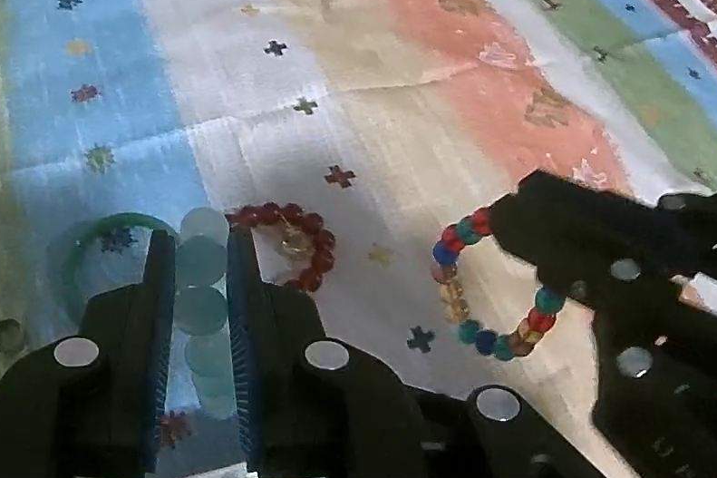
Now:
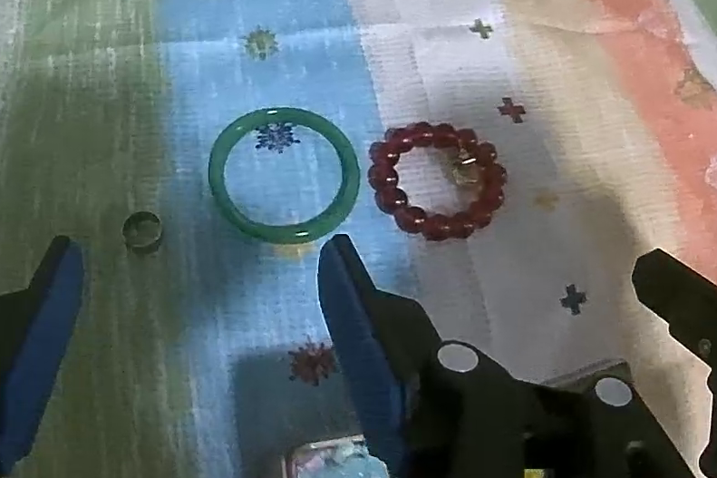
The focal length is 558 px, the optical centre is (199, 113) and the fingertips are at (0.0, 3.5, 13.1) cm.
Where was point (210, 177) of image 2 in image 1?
[63, 283]
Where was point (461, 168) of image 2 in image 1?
[290, 240]
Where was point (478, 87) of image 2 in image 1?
[303, 162]
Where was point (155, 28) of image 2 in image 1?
[10, 158]
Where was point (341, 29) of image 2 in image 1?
[170, 133]
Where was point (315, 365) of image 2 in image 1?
[170, 431]
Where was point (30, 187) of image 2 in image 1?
out of view
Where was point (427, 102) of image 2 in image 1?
[253, 185]
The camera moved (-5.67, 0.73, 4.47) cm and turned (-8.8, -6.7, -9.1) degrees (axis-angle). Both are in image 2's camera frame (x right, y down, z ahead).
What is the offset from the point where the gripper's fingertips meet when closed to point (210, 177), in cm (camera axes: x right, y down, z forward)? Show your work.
Match in image 1: (63, 283)
Lens distortion: too large to triangulate
Depth ≈ 27.0 cm
Right of the camera = (x - centre x) · depth / focal length = (210 - 199) · 27.0 / 558 = 0.5 cm
Down from the camera = (y - centre y) · depth / focal length = (177 - 113) · 27.0 / 558 = 3.1 cm
Offset = (right, down, depth) - fingertips = (0.5, 3.1, 27.0) - (0.0, 3.5, 13.1) = (0.5, -0.4, 13.9) cm
Between the fingers? no
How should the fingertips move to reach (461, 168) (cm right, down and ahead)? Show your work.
Match in image 1: (290, 240)
Lens distortion: too large to triangulate
Depth ≈ 26.8 cm
Right of the camera ≈ 13.7 cm
Down from the camera ≈ 2.9 cm
Offset = (right, down, depth) - fingertips = (13.7, 2.9, 26.8) - (0.0, 3.5, 13.1) = (13.7, -0.6, 13.7) cm
Between the fingers? no
